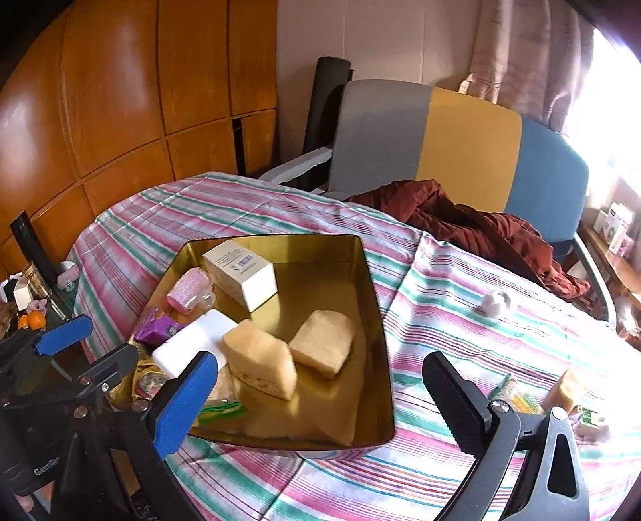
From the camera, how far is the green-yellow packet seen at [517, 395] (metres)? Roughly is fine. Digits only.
0.19
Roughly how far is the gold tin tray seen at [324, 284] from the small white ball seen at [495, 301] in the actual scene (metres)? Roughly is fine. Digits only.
0.26
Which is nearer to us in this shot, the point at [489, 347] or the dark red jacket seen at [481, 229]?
point at [489, 347]
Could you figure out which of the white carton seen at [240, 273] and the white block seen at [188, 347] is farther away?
white carton
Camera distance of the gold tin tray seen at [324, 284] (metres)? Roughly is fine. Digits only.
0.35
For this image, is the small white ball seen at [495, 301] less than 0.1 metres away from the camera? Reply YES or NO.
NO
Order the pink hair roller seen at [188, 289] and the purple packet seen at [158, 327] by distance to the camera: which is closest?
purple packet
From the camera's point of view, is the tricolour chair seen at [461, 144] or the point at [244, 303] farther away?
tricolour chair seen at [461, 144]
